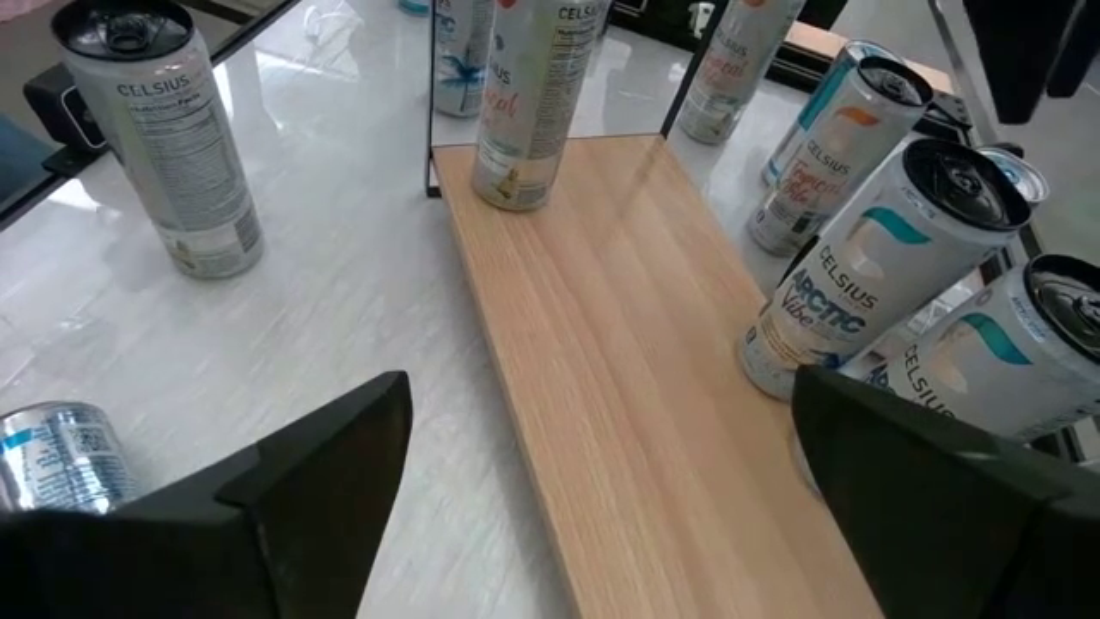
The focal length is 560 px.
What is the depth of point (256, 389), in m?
0.32
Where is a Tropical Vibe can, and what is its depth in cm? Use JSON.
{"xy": [872, 112], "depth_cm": 37.0}
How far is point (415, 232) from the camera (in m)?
0.41
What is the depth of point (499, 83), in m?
0.31
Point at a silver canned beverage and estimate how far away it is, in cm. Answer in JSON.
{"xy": [543, 28], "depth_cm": 27.3}
